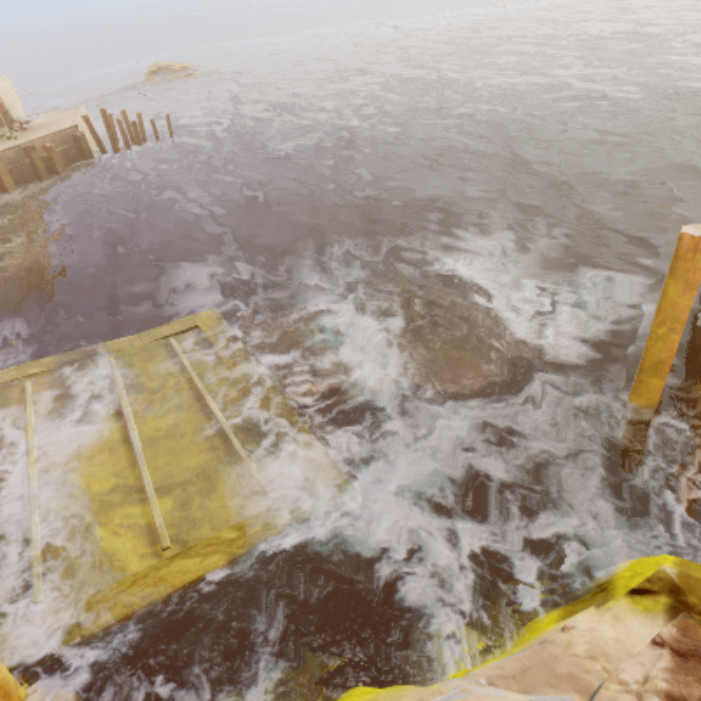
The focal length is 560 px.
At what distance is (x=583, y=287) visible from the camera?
522 inches

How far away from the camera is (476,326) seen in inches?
462

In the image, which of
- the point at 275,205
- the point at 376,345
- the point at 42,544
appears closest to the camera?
the point at 42,544

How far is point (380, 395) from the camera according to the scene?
9.91 meters

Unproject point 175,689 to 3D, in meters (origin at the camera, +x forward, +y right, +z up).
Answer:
(6.64, -2.14, -4.16)

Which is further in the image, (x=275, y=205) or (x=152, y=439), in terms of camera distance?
(x=275, y=205)

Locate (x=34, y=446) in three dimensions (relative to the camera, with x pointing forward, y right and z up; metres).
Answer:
(9.52, -5.34, -1.65)

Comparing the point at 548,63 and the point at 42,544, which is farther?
the point at 548,63

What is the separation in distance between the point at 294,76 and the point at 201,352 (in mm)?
42604

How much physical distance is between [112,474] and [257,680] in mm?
3987

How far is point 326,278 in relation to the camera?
51.1 ft

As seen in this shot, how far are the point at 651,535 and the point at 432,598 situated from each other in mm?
3166

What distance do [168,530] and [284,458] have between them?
196 cm

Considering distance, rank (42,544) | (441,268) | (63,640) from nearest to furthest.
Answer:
(63,640) → (42,544) → (441,268)

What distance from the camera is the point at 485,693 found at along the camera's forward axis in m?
4.43

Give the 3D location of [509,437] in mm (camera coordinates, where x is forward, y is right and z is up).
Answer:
(9432, 2731, -1517)

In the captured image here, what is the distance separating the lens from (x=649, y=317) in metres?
11.8

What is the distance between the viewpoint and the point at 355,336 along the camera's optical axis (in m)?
12.0

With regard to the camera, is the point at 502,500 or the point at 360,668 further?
the point at 502,500

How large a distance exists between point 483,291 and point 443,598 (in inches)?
331

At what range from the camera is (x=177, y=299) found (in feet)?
51.7

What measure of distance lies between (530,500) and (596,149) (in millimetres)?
17902

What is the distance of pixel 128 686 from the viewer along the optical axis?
6.76 meters
